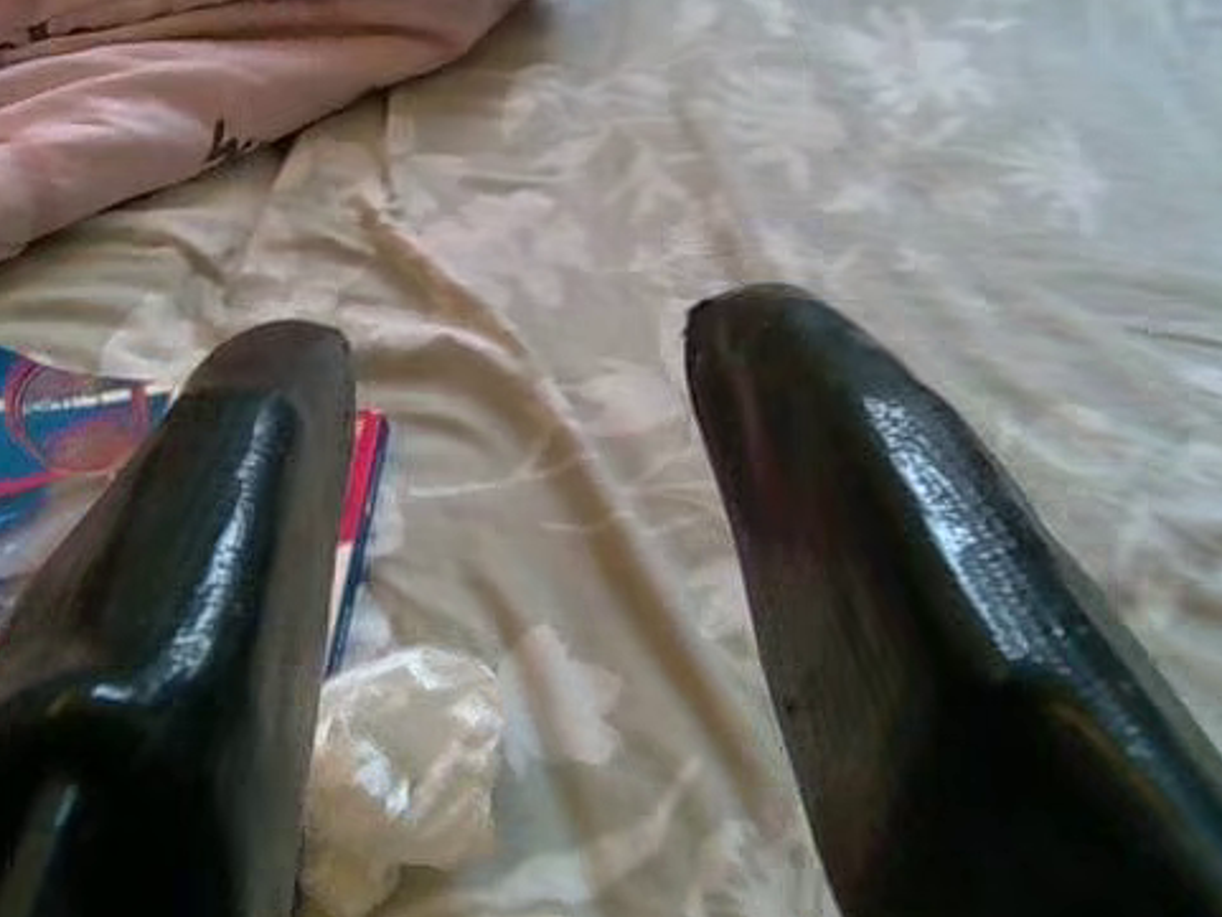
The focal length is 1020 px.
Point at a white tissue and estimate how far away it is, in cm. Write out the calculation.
Position in the image: (410, 722)
Opposite edges: (393, 891), (415, 648)
Apparent size = sqrt((415 - 393)^2 + (891 - 648)^2) = 244 px
True size: about 6.4 cm
Depth = focal length * true size / apparent size = 1020 * 6.4 / 244 = 26.8 cm
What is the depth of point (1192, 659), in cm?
31.8
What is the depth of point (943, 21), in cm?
56.2
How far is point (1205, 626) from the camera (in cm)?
32.6
